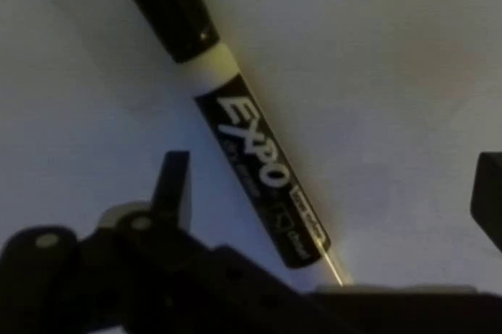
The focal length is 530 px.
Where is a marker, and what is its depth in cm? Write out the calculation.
Location: (169, 1)
Edge pixels: (217, 139), (264, 115)
Size in pixels = sqrt((264 - 217)**2 + (139 - 115)**2) = 53 px
Real size ~ 1.6 cm
Distance = focal length * real size / size in pixels = 530 * 1.6 / 53 = 16.0 cm
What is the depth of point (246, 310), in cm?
8.2
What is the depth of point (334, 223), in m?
0.183
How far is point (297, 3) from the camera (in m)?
0.163
